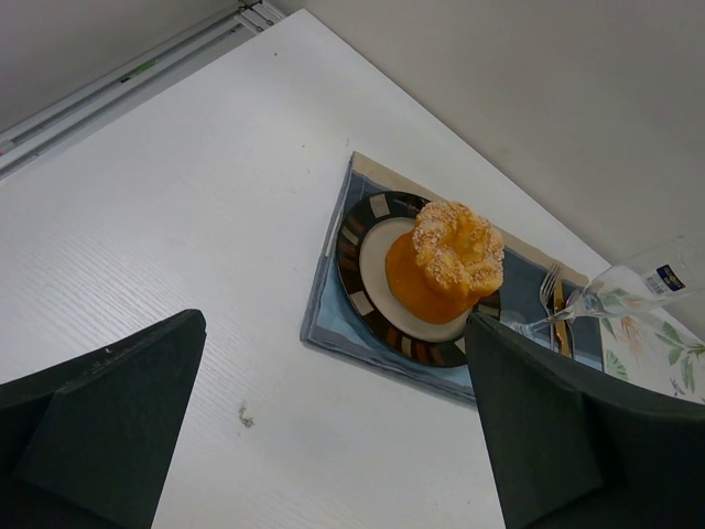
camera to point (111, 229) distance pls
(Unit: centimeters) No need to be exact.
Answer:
38 centimeters
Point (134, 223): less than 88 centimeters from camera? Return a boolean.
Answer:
True
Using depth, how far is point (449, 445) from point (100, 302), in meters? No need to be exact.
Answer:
0.35 meters
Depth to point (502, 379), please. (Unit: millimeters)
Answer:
112 millimeters
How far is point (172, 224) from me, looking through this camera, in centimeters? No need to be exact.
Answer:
41 centimeters
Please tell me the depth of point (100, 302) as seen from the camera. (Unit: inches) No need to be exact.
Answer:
14 inches
